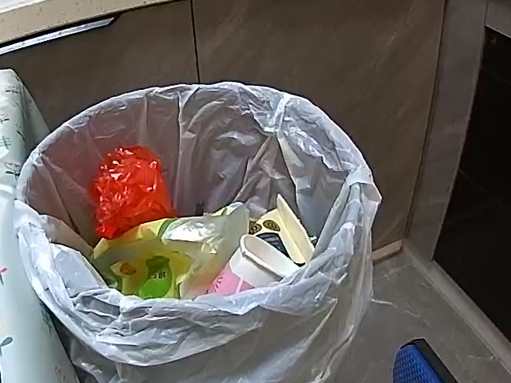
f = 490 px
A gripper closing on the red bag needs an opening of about 5.9 centimetres.
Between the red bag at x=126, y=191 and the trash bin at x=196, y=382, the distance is 16.8 centimetres.
